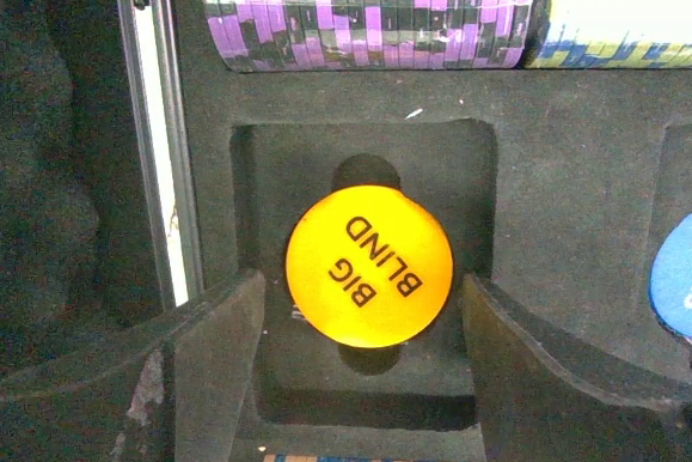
In this picture, how far from the camera is the orange marker seen at (368, 267)? No need to be exact. 6 inches.
